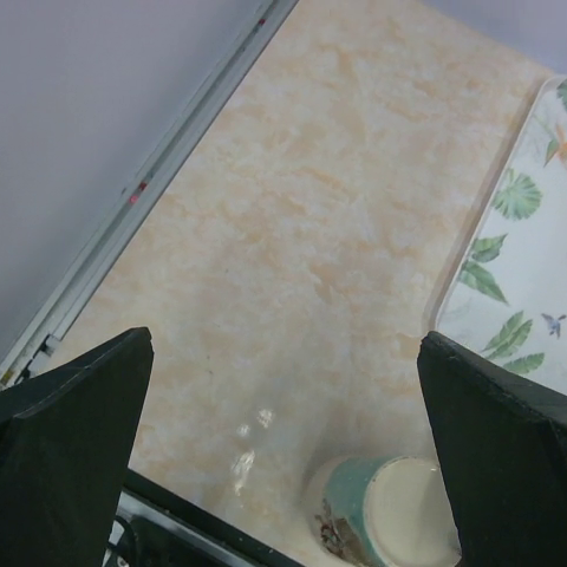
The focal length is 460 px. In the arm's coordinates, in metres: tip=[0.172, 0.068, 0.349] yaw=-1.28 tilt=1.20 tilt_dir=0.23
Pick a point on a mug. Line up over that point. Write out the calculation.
Mug: pixel (379, 513)
Where the gripper would land: (237, 408)
Gap right in the picture ≈ 0.086 m
Gap up in the picture ≈ -0.075 m
Picture right, in the arm's axes = (cos(yaw), sin(yaw)) = (cos(-1.28), sin(-1.28)) = (0.287, -0.958)
Picture up, in the arm's axes = (-sin(yaw), cos(yaw)) = (0.958, 0.287)
Move = gap right * picture right + gap up * picture up = 0.086 * (0.287, -0.958) + (-0.075) * (0.958, 0.287) = (-0.047, -0.104) m
Goal = tip + move = (0.172, 0.068) + (-0.047, -0.104) = (0.125, -0.036) m
Length of the move = sqrt((-0.047)^2 + (-0.104)^2) = 0.114 m
Already lined up (within 0.02 m)? 0.114 >= 0.02, so no
